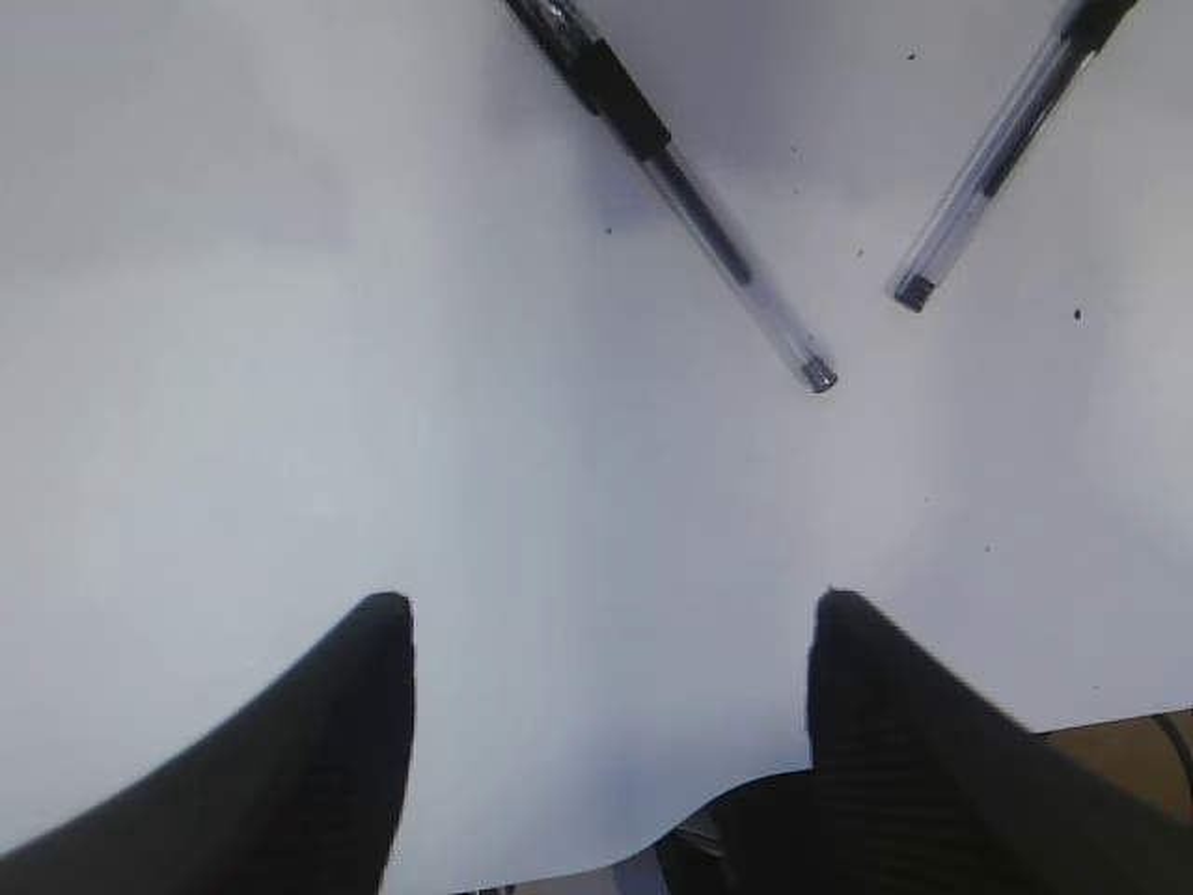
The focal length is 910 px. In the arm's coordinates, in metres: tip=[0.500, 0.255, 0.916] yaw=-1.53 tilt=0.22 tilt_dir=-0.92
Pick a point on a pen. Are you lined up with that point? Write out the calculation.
Pen: pixel (569, 38)
Where the gripper would land: (517, 410)
Offset right in the image: about 0.013 m
Offset up in the image: about 0.096 m
Image right, in the arm's axes = (cos(yaw), sin(yaw)) = (cos(-1.53), sin(-1.53)) = (0.041, -0.999)
Image up, in the arm's axes = (-sin(yaw), cos(yaw)) = (0.999, 0.041)
Move = offset right * image right + offset up * image up = 0.013 * (0.041, -0.999) + 0.096 * (0.999, 0.041) = (0.096, -0.009) m
New position = tip + move = (0.500, 0.255) + (0.096, -0.009) = (0.596, 0.246) m
Distance to move = sqrt(0.096^2 + (-0.009)^2) = 0.096 m
Lined up (within 0.02 m)? 0.096 >= 0.02, so no
